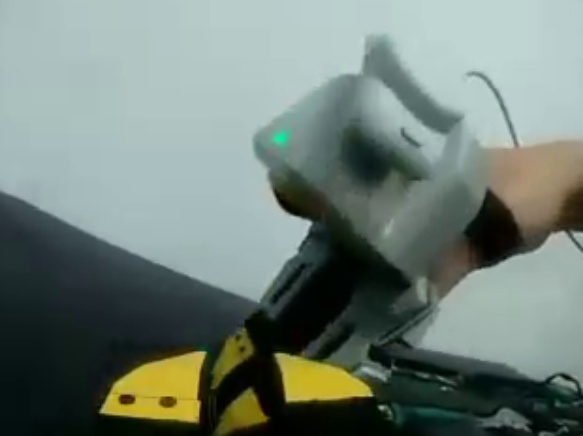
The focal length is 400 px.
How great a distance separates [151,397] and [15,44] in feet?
1.939

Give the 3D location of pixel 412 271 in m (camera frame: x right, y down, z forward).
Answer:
(0.043, 0.019, 0.134)

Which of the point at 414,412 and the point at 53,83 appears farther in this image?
the point at 53,83

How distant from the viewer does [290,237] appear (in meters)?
0.599

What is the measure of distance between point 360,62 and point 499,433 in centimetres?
55.1

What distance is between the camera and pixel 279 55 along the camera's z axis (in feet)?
1.846

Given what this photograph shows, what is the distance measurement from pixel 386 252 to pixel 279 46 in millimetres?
514

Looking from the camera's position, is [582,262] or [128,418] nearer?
[128,418]

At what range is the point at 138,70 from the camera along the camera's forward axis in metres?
0.504

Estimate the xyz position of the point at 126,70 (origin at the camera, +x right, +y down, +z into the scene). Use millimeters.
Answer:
(-230, -206, 498)

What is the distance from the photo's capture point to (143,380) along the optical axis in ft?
0.282

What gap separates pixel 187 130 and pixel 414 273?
0.465 metres

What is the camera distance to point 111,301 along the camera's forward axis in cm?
30.7

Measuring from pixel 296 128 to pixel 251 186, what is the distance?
0.436 m

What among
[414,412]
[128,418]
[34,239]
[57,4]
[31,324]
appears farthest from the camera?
[57,4]

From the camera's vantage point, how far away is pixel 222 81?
1.780 ft

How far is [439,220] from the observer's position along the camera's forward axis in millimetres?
129

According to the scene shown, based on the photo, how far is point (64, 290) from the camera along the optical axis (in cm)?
27.7

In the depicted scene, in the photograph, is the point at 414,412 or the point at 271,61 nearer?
the point at 414,412

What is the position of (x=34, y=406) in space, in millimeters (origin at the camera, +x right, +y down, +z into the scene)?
(-108, 87, 134)

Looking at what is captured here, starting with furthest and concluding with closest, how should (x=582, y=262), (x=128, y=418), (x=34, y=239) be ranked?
(x=582, y=262) > (x=34, y=239) > (x=128, y=418)

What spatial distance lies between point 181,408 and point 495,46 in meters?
0.858

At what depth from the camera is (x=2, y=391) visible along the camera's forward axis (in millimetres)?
129
